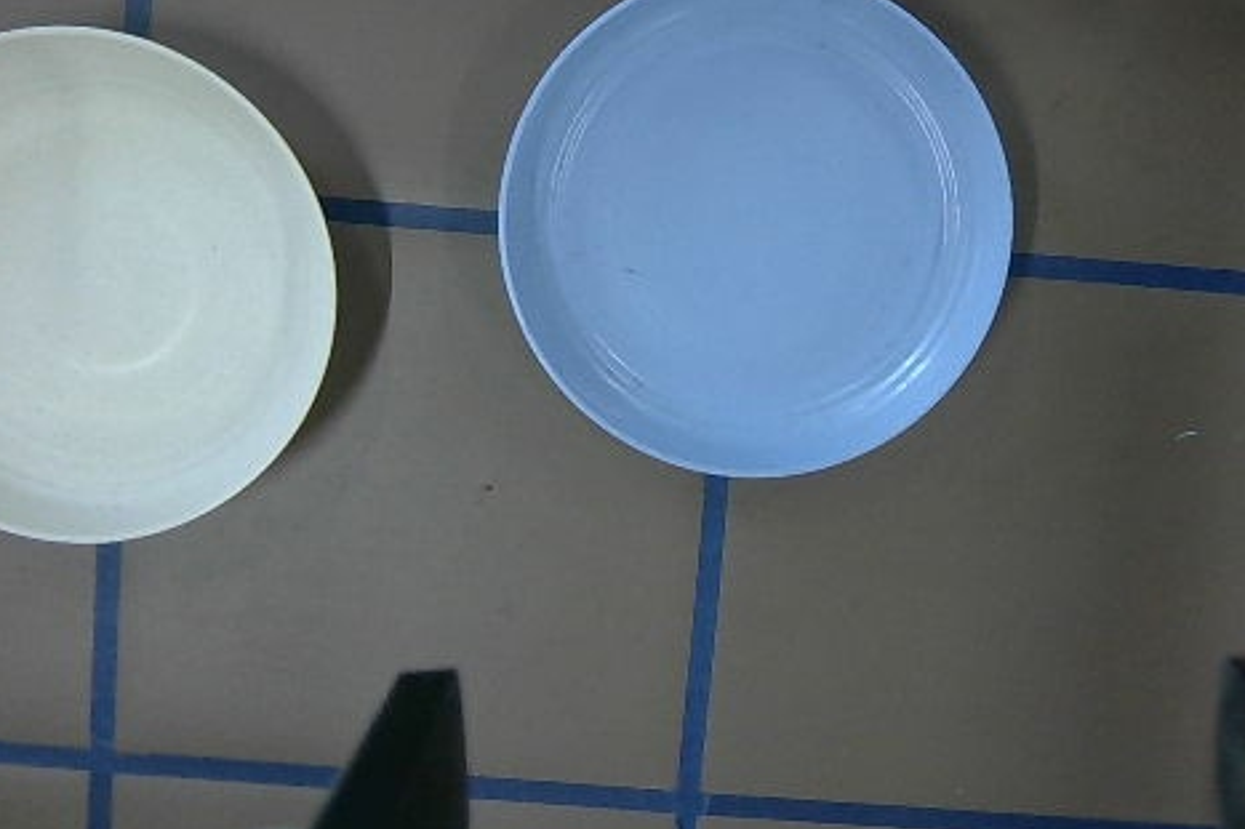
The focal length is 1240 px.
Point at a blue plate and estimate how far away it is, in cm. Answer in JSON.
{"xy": [758, 219], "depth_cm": 50.4}
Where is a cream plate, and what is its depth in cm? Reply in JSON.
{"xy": [86, 286], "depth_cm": 49.7}
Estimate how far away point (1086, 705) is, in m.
0.53
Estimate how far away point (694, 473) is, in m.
0.52
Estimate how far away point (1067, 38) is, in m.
0.51
